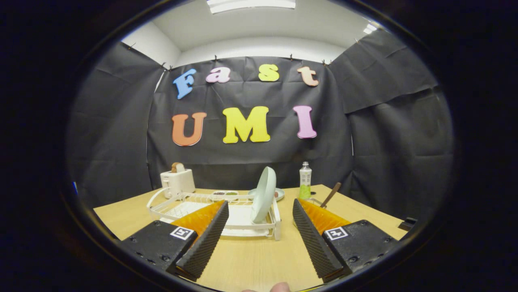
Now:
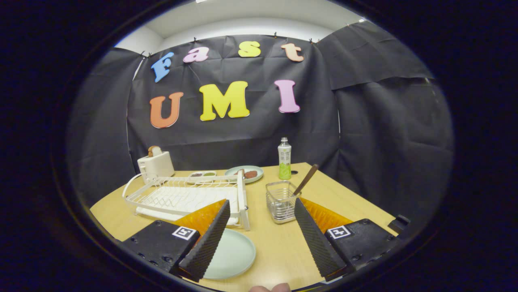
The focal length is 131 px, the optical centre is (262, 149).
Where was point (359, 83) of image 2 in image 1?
[370, 105]
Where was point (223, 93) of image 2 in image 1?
[246, 117]
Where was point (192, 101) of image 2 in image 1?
[215, 123]
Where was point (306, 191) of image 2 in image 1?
[328, 207]
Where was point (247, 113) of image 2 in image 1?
[267, 138]
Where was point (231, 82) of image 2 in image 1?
[253, 107]
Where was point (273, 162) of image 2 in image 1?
[292, 184]
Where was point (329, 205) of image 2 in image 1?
[348, 218]
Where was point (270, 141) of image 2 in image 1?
[289, 165]
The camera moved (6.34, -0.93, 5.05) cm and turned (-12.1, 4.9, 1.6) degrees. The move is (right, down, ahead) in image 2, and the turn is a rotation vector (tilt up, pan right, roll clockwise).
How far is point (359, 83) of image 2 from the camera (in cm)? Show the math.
Match in image 1: (370, 105)
Lens distortion: too large to triangulate
Estimated depth ≈ 59.0 cm
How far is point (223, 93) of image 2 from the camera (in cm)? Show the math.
Match in image 1: (246, 117)
Lens distortion: too large to triangulate
Estimated depth ≈ 80.8 cm
